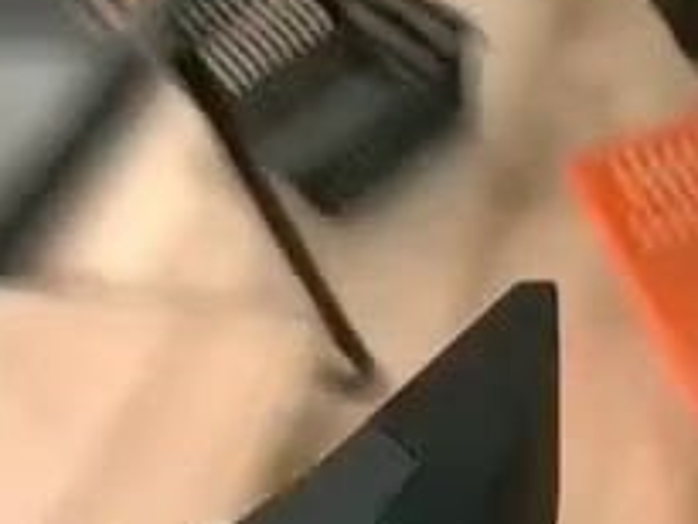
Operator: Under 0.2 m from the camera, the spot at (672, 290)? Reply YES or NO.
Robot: NO
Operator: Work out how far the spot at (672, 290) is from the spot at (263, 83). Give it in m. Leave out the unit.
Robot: 0.231
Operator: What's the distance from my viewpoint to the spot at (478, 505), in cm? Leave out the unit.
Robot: 6.5
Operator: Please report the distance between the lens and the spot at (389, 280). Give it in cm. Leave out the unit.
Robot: 45.8
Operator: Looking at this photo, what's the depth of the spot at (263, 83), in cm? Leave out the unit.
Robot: 54.2
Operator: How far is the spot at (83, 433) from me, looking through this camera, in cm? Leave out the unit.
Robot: 44.7
